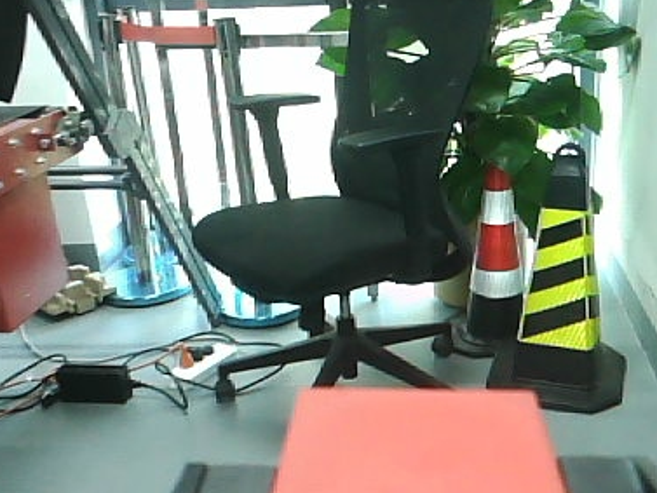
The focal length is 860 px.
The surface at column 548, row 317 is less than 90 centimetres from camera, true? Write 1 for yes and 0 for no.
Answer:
0
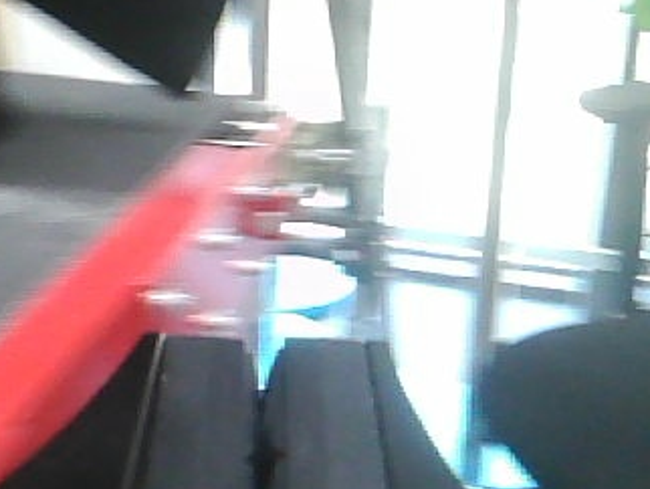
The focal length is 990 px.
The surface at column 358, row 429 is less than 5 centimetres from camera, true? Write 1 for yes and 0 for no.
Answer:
0
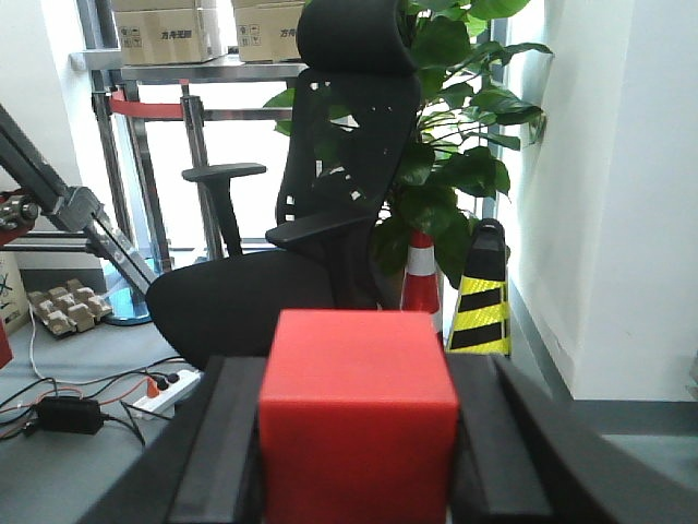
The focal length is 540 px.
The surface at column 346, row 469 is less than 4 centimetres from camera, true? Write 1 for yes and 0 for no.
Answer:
0
